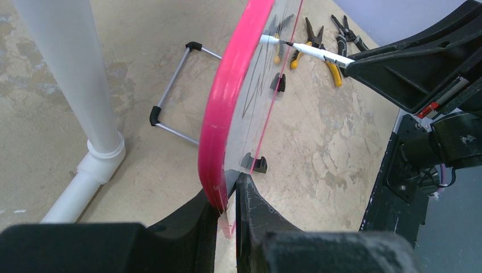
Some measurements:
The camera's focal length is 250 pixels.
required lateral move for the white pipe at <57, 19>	left
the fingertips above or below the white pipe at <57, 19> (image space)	below
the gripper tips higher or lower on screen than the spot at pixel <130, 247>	higher
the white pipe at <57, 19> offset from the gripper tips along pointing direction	2 cm
